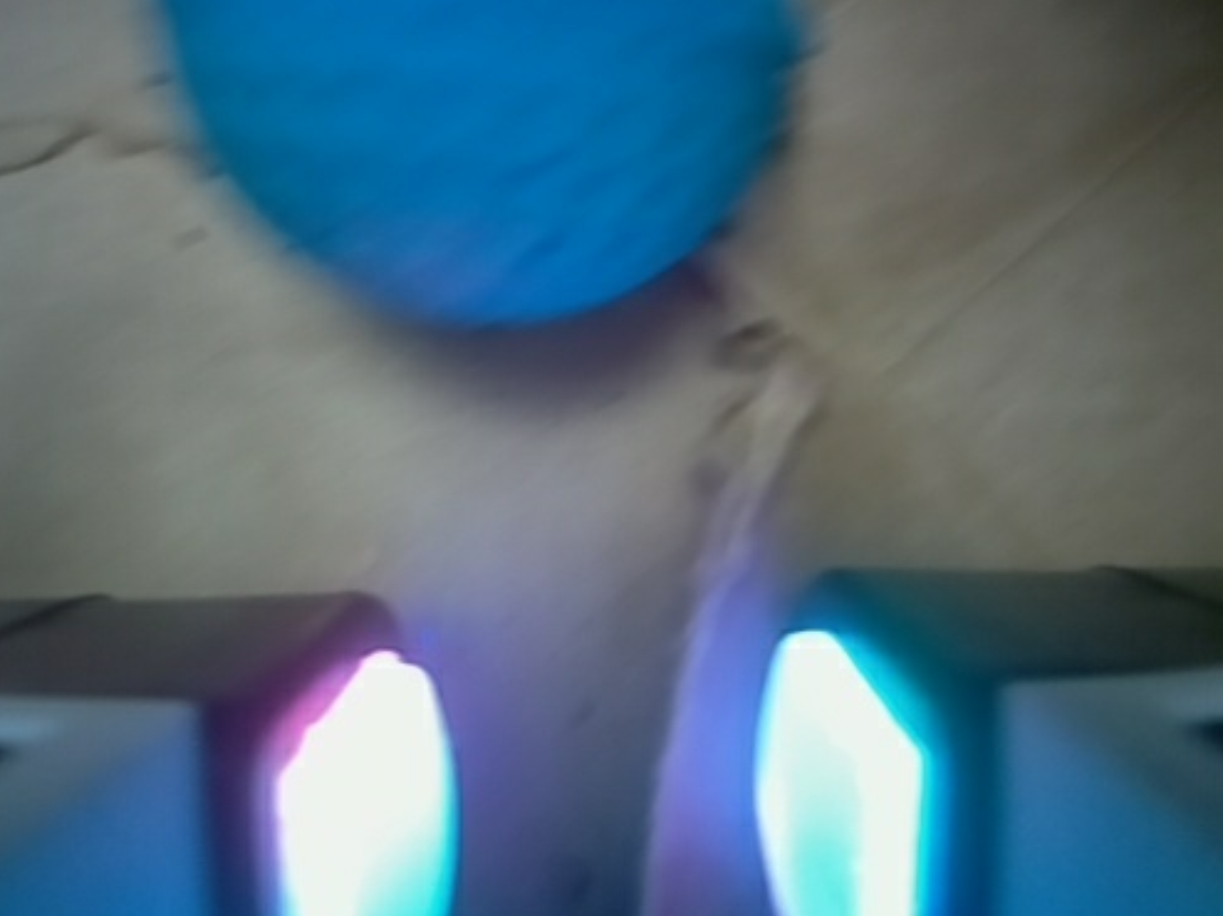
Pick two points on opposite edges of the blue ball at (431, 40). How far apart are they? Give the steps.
Physical size: about 3.3 cm
Endpoints: (174, 40), (798, 40)
Apparent size = 798 - 174 = 624 px
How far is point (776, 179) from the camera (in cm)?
6.6
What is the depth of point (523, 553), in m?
0.07
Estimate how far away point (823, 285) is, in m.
0.07
